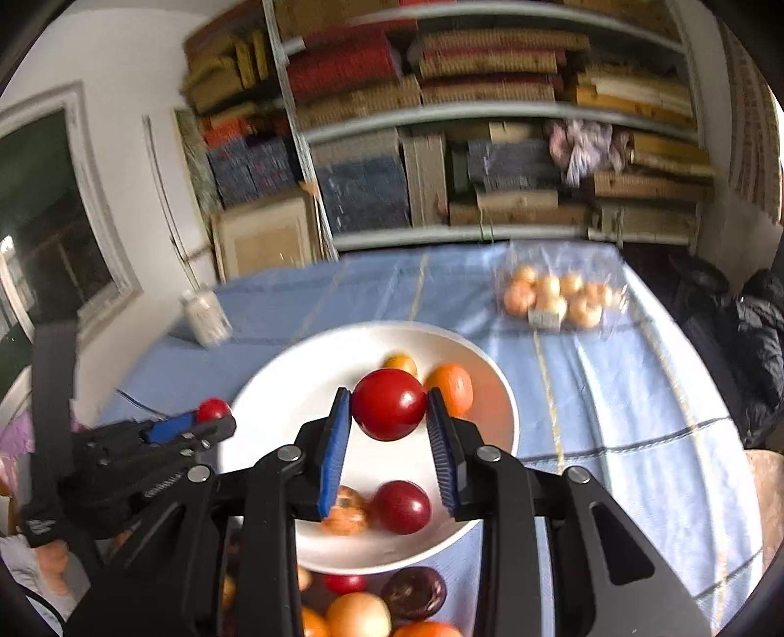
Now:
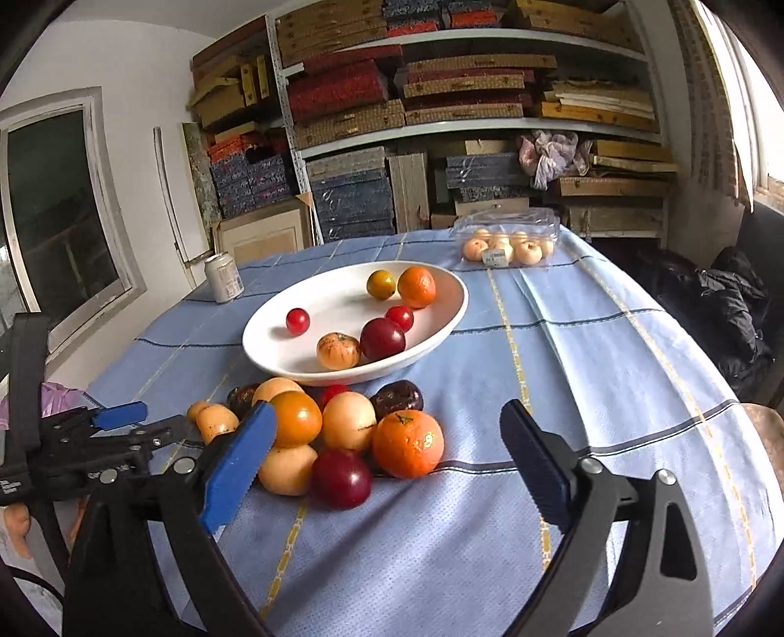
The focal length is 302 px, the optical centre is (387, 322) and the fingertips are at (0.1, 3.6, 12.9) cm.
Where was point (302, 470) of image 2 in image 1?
out of view
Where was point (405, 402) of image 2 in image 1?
[426, 605]
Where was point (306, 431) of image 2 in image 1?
out of view
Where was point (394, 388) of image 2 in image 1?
[413, 582]
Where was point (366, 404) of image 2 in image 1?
[379, 617]
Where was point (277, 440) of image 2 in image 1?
out of view
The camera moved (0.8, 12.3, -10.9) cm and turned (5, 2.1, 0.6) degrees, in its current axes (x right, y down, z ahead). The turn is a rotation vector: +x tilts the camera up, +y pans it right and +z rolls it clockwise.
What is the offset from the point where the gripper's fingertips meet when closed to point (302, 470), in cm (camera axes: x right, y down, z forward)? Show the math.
Match in image 1: out of view, so can't triangulate
Depth by eye ≈ 17.5 cm
Right of the camera ≈ -5.6 cm
Down from the camera ≈ 9.7 cm
From the fingertips = (right, down, depth) - fingertips = (-5.6, 9.7, 17.5) - (0.1, 3.6, 12.9) = (-5.7, 6.1, 4.6) cm
Between the fingers? no
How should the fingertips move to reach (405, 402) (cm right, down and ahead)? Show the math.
Match in image 1: (426, 605)
Lens distortion: too large to triangulate
Depth by eye ≈ 21.7 cm
Right of the camera = (x - centre x) · depth / focal length = (405 - 387) · 21.7 / 302 = 1.3 cm
Down from the camera = (y - centre y) · depth / focal length = (402 - 322) · 21.7 / 302 = 5.7 cm
From the fingertips = (right, down, depth) - fingertips = (1.3, 5.7, 21.7) - (0.1, 3.6, 12.9) = (1.2, 2.1, 8.8) cm
Between the fingers? no
